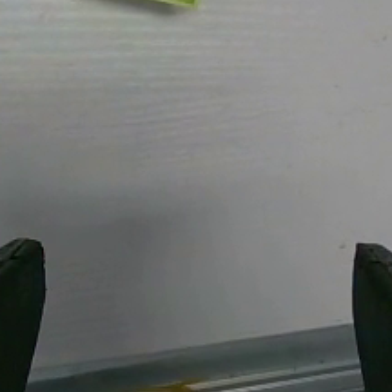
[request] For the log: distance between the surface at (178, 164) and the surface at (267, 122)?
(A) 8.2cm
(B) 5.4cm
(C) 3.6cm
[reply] (C)
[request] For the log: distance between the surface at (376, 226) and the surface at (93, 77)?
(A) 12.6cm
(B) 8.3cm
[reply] (A)
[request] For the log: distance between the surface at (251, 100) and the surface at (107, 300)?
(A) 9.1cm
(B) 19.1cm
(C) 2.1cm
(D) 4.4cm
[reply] (A)
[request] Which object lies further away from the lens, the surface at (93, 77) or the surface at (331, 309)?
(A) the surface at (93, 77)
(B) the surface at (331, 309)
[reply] (B)
